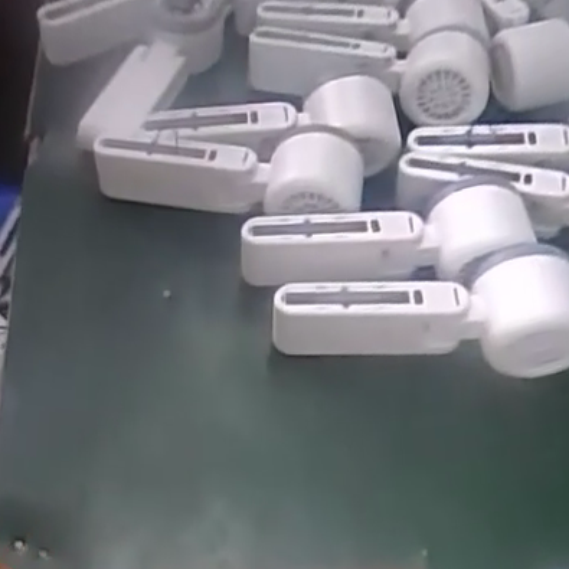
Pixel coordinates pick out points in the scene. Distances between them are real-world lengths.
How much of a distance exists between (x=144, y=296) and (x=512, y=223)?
0.207 m

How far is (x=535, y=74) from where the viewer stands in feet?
2.002

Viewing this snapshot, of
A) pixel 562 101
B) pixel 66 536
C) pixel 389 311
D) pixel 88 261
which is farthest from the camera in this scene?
pixel 562 101

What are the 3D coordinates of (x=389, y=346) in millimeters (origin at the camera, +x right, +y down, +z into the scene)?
(56, 34, 476)

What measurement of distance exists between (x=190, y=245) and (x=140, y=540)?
188 millimetres

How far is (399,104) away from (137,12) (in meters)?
0.187

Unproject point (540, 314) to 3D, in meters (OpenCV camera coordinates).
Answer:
(0.131, 0.016, 0.463)

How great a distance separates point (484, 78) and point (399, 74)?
0.053 meters

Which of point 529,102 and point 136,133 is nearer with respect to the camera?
point 136,133

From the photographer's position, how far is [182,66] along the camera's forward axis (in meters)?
0.567

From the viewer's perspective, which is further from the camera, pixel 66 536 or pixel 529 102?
pixel 529 102

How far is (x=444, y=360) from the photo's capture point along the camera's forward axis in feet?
1.564

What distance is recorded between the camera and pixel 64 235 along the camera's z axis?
0.525 metres

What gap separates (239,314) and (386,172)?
0.137 meters

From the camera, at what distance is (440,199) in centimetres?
50.9

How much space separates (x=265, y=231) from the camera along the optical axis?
49.0cm

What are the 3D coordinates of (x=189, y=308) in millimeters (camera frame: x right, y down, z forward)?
(-55, 14, 499)

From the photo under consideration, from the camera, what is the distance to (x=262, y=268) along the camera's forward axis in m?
0.500

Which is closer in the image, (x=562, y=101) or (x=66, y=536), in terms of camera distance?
(x=66, y=536)

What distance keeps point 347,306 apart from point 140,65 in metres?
0.218

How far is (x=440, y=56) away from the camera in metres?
0.566

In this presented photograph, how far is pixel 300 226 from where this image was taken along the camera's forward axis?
491mm

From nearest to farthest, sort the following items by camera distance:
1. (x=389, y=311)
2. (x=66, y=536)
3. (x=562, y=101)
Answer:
(x=66, y=536) → (x=389, y=311) → (x=562, y=101)
